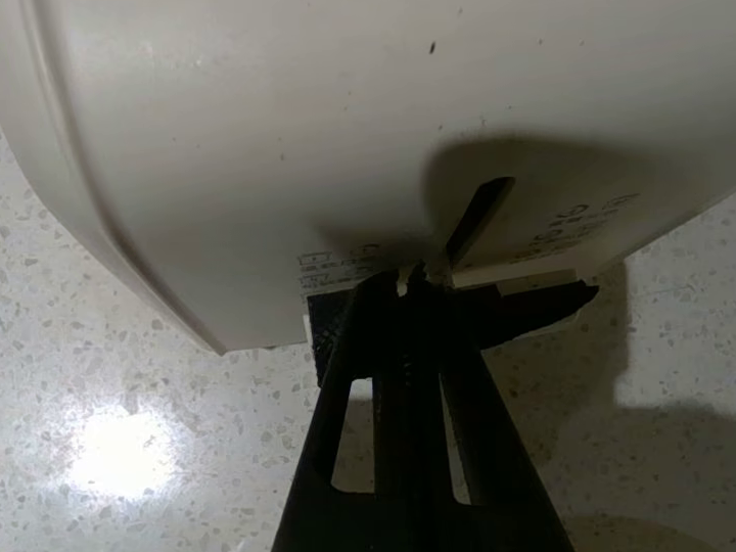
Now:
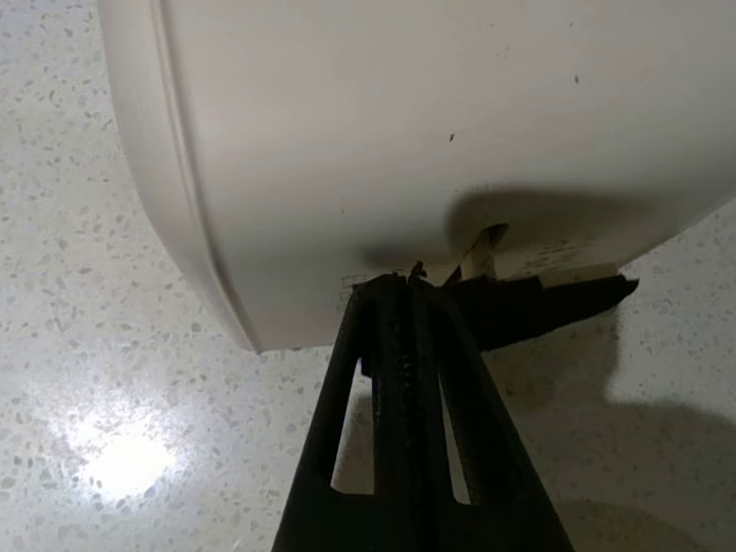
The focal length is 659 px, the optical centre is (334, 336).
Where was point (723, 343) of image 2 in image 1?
out of view
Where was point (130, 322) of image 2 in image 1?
[81, 320]
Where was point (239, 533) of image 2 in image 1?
out of view
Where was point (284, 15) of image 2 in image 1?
out of view
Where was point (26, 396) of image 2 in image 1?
out of view
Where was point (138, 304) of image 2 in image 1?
[90, 299]
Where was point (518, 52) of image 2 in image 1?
out of view
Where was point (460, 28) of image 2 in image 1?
out of view
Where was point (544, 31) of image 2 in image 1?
out of view
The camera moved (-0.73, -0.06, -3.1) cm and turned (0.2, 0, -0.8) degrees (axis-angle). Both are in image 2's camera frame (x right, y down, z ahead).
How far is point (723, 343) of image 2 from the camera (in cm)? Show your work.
Match in image 1: out of view, so can't triangulate
Depth ~ 27.1 cm
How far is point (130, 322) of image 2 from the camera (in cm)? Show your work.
Match in image 1: (81, 320)
Lens distortion: small
Corrected for the turn = (81, 320) rotated by (-0.2, 0, 0.8) degrees = (81, 319)
Disparity in x = 81 - 130 = -49 px
Pixels from centre = 81 - 334 = -253 px
Depth = (focal length * move right - pixels from centre * move ahead) / disparity = (659 * (-0.73) - (-253) * (-3.1)) / (-49) = (-481.07 - 784.3) / (-49) = -1265.37 / (-49) = 25.8 cm
